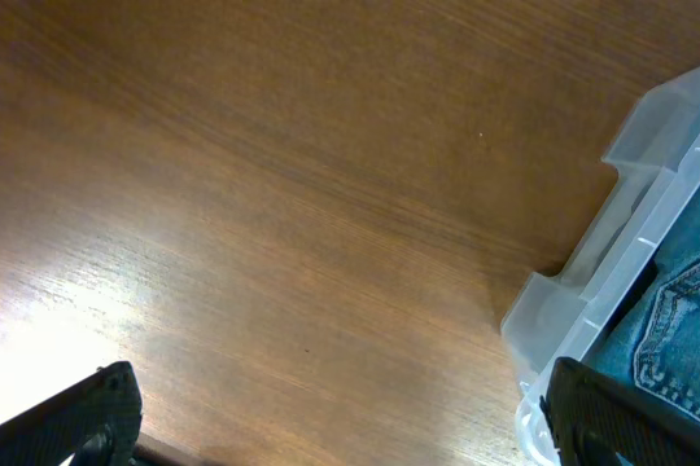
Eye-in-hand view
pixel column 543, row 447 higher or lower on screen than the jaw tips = Lower
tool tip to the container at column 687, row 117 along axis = 170 millimeters
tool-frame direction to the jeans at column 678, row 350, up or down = Down
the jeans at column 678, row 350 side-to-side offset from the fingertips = Right: 187 millimeters
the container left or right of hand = Right
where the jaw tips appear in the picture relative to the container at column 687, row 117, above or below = Below
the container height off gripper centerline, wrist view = Up: 28 millimeters
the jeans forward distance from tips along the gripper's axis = 112 millimeters
